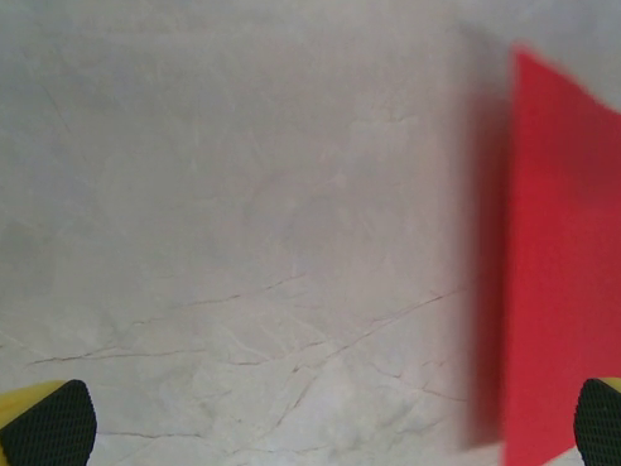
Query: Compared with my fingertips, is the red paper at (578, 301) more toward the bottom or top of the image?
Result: top
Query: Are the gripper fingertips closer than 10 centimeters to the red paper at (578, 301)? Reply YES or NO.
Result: NO
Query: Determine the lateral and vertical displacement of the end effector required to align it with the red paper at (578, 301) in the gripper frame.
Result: 13.4 centimeters to the right, 8.4 centimeters down
